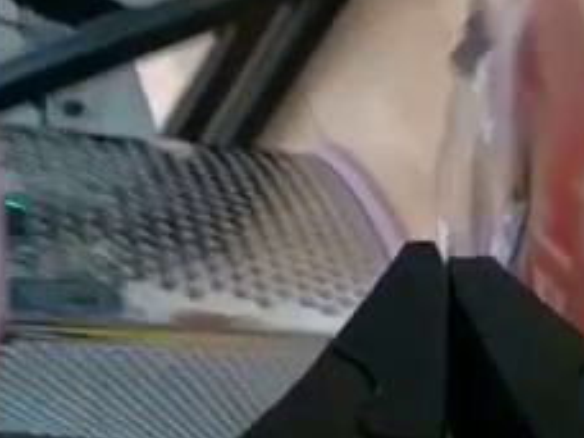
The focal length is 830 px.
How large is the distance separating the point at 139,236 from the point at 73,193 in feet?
0.097

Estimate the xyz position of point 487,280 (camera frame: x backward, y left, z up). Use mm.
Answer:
(-91, -22, -7)

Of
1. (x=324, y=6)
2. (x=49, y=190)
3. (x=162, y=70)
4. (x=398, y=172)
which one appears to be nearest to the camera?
(x=49, y=190)

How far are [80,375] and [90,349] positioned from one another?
13 millimetres

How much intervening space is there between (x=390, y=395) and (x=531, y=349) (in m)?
0.015

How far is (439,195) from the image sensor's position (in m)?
0.373

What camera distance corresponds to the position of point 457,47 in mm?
375

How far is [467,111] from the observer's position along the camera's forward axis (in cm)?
36.5

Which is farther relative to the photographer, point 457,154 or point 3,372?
point 457,154

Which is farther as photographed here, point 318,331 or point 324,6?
point 324,6

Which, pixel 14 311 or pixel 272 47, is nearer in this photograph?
pixel 14 311

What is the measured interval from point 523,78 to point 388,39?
9.5 centimetres

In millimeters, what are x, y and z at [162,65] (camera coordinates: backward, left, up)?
(-573, 87, 106)

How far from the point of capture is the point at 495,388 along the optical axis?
0.073 metres

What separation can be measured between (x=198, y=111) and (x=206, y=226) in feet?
0.632

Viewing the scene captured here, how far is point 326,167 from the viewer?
0.424m

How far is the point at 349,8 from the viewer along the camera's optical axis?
446 mm

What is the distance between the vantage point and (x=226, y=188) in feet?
1.205

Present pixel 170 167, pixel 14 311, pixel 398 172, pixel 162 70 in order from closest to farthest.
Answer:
pixel 14 311 < pixel 170 167 < pixel 398 172 < pixel 162 70

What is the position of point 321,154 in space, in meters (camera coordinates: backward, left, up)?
(-0.440, -0.016, 0.034)

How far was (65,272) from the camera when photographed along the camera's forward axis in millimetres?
304

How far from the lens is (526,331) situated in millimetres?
78

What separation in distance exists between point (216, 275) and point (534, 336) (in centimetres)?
26.4
